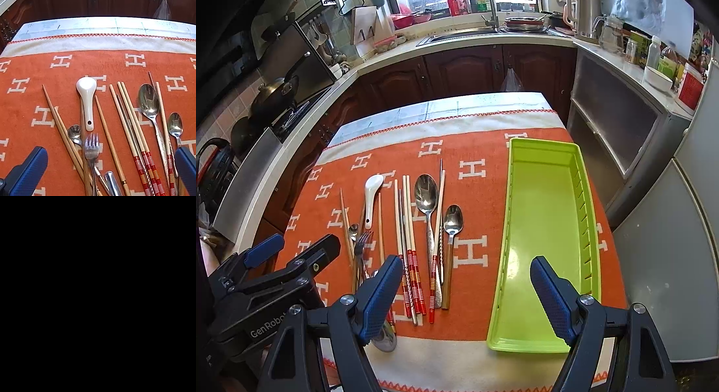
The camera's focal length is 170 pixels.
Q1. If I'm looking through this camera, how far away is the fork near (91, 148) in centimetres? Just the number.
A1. 24.3

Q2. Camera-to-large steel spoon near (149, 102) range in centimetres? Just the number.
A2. 29.0

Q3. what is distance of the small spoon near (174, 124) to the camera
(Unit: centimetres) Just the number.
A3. 26.7

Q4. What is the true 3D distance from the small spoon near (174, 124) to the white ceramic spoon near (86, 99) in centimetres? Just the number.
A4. 16.5

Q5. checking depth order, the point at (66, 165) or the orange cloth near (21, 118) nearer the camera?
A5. point at (66, 165)

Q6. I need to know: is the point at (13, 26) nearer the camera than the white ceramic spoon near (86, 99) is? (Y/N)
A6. N

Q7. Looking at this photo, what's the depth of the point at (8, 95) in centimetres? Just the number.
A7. 33.6

